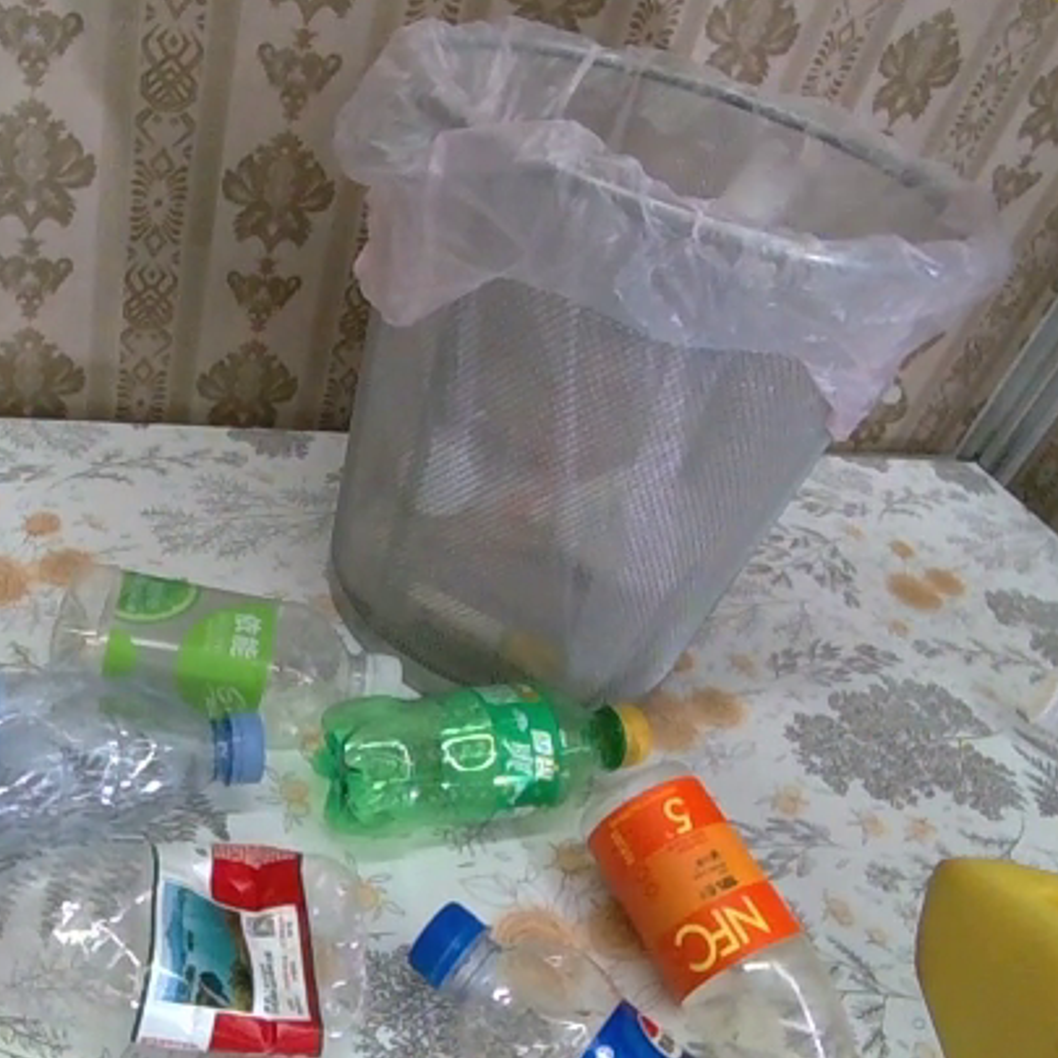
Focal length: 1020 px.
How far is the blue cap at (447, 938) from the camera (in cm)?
37.8
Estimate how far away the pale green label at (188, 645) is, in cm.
44.5
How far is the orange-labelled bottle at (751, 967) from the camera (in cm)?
40.2
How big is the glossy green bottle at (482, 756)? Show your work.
Real size ≈ 15.8 cm
Opposite edges: (320, 771), (648, 742)
Size in pixels = sqrt((648 - 320)^2 + (771 - 742)^2) = 329 px
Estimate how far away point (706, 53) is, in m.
0.631
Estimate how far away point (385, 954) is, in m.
0.417
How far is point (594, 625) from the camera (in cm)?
48.1
